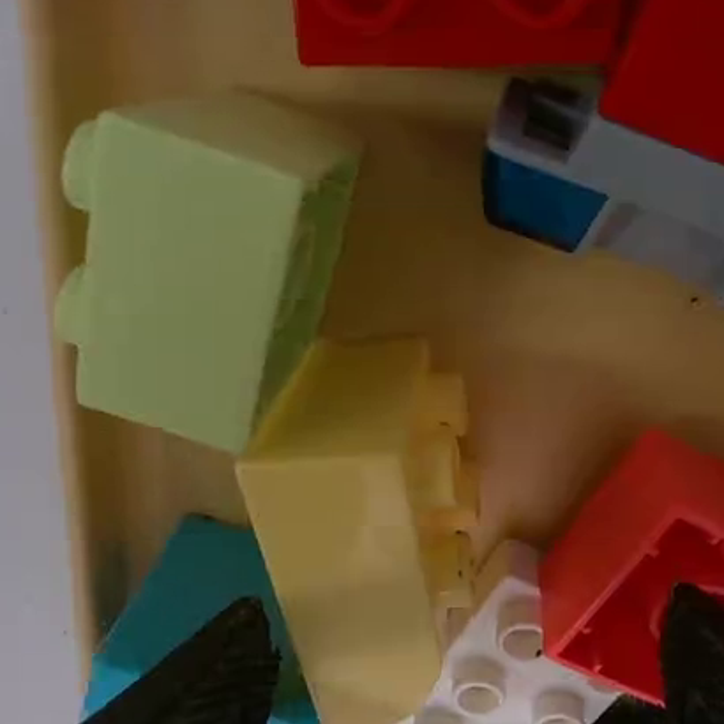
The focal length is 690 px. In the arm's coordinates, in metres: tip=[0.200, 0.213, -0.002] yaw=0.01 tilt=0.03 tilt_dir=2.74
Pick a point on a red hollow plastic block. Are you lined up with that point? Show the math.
Red hollow plastic block: pixel (684, 565)
Going straight down, the gripper lands at: (463, 627)
Error right in the image ≈ 0.030 m
Error up in the image ≈ 0.008 m
Image right, in the arm's axes = (cos(yaw), sin(yaw)) = (cos(0.01), sin(0.01)) = (1.000, 0.010)
Image up, in the arm's axes = (-sin(yaw), cos(yaw)) = (-0.010, 1.000)
Move = error right * image right + error up * image up = 0.030 * (1.000, 0.010) + 0.008 * (-0.010, 1.000) = (0.030, 0.008) m
Target = tip + move = (0.200, 0.213) + (0.030, 0.008) = (0.230, 0.221) m
Distance to move = sqrt(0.030^2 + 0.008^2) = 0.031 m
Lined up (within 0.02 m)? 0.031 >= 0.02, so no
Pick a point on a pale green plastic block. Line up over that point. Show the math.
Pale green plastic block: pixel (182, 301)
Going straight down, the gripper lands at: (463, 627)
Error right in the image ≈ -0.029 m
Error up in the image ≈ 0.048 m
Image right, in the arm's axes = (cos(yaw), sin(yaw)) = (cos(0.01), sin(0.01)) = (1.000, 0.010)
Image up, in the arm's axes = (-sin(yaw), cos(yaw)) = (-0.010, 1.000)
Move = error right * image right + error up * image up = -0.029 * (1.000, 0.010) + 0.048 * (-0.010, 1.000) = (-0.029, 0.048) m
Target = tip + move = (0.200, 0.213) + (-0.029, 0.048) = (0.171, 0.261) m
Distance to move = sqrt((-0.029)^2 + 0.048^2) = 0.056 m
Lined up before the move (within 0.02 m)? 0.056 >= 0.02, so no
